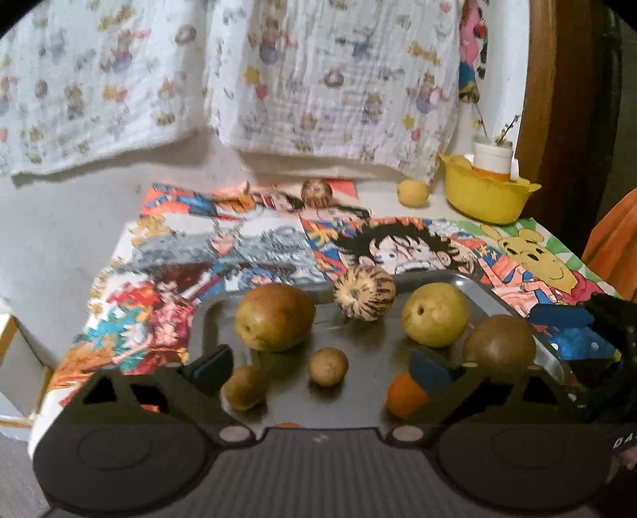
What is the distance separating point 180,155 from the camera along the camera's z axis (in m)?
0.452

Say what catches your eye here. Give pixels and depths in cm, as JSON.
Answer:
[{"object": "small brown fruit", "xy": [327, 365], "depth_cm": 18.8}]

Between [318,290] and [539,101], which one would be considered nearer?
[318,290]

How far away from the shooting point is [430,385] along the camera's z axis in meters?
0.111

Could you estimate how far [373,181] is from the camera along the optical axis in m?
0.575

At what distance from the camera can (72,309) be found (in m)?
0.536

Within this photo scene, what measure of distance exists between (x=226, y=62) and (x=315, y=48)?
0.499 ft

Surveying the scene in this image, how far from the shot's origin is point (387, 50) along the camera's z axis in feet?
1.338

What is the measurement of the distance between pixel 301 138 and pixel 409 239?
24.9 centimetres

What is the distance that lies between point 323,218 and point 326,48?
0.302m

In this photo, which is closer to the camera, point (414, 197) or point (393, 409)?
point (393, 409)

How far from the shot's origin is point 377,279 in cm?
23.9

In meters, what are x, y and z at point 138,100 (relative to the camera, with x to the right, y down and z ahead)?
(-0.306, -0.293, 0.357)

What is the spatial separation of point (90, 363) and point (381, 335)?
0.834ft

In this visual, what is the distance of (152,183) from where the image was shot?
1.513 ft

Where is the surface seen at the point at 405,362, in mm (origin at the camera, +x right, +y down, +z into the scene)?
(67, 70, 225)

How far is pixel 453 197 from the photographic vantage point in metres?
0.526

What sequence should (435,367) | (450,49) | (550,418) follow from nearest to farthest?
(550,418)
(435,367)
(450,49)
